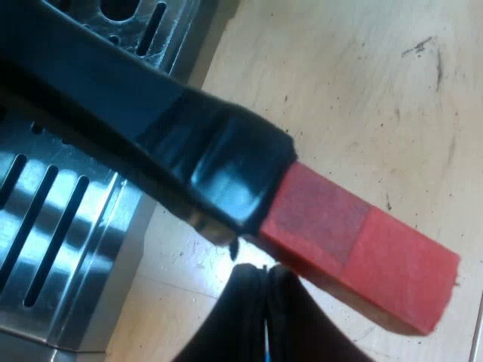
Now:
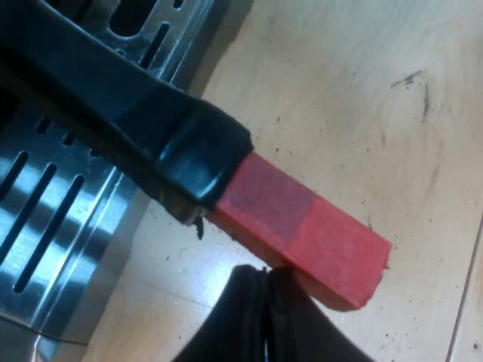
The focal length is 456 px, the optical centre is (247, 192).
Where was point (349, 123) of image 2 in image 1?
[360, 97]
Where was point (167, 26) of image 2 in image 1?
[163, 6]
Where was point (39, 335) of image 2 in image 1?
[55, 349]
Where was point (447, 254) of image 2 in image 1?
[469, 229]
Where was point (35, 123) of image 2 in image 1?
[31, 122]
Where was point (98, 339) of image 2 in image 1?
[116, 344]
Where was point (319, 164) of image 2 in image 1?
[332, 143]
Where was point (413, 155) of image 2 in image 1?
[429, 127]
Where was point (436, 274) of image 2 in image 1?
[460, 250]
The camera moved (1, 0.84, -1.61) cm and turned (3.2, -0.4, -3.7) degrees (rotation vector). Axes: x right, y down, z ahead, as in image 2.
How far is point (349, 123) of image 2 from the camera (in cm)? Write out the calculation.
In image 1: (360, 97)
Lens distortion: small
Corrected for the turn = (360, 97) rotated by (-3.2, 0.4, 3.7) degrees = (367, 131)
Shift in x = 367 - 349 = 18 px
Pixels from centre = 367 - 247 = 120 px
Depth = (focal length * move right - pixels from centre * move ahead) / shift = (456 * 1 - 120 * (-1.61)) / 18 = (456 - (-193.2)) / 18 = 649.2 / 18 = 36.1 cm
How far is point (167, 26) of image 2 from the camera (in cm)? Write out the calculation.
In image 1: (163, 6)
Lens distortion: small
Corrected for the turn = (163, 6) rotated by (-3.2, 0.4, 3.7) degrees = (179, 30)
Shift in x = 179 - 167 = 12 px
Pixels from centre = 179 - 247 = -68 px
Depth = (focal length * move right - pixels from centre * move ahead) / shift = (456 * 1 - (-68) * (-1.61)) / 12 = (456 - 109.48) / 12 = 346.52 / 12 = 28.9 cm
